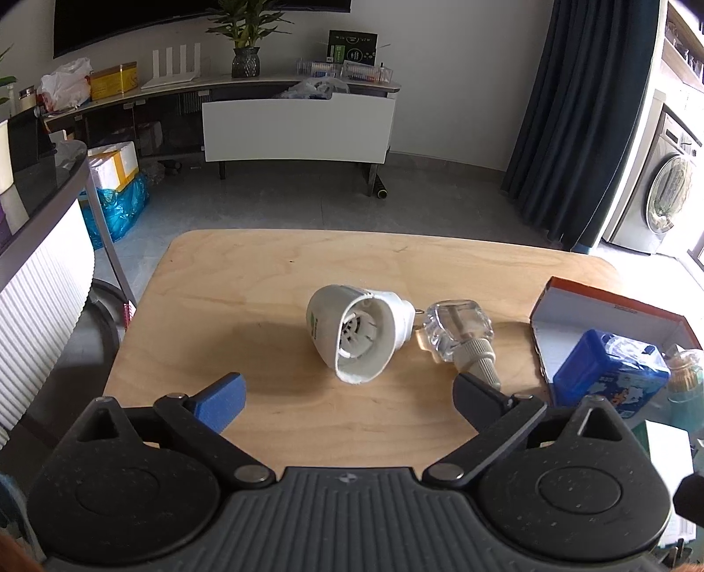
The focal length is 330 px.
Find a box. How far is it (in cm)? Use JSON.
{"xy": [355, 46], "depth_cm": 100.5}
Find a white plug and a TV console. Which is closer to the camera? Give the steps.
White plug: pixel (357, 328), depth ~ 18.7 cm
TV console: pixel (223, 118), depth ~ 82.9 cm
Comparison: 18.7 < 82.9
Answer: white plug
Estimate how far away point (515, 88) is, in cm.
116.3
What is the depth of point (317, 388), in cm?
19.6
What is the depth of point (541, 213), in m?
1.16
